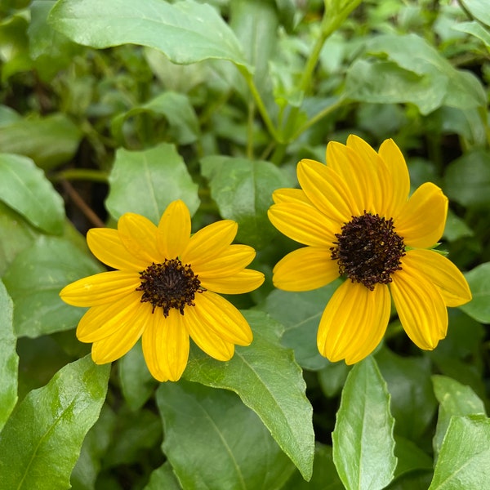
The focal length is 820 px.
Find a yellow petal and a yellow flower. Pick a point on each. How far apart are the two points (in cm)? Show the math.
Yellow petal: pixel (419, 306), depth: about 20.6 cm
Yellow flower: pixel (368, 248), depth: about 20.8 cm
Difference across the image: about 1.9 cm
Depth difference = 20.8 - 20.6 = 0.2 cm
Straight-line distance = sqrt(difference across the image^2 + depth difference^2) = sqrt(1.9^2 + 0.2^2) = 1.9 cm
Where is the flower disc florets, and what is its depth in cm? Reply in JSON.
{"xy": [368, 250], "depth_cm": 20.8}
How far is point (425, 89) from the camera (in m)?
0.248
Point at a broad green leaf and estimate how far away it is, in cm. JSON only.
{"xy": [265, 386], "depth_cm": 20.1}
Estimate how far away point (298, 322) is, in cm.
23.3
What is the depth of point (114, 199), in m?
0.235
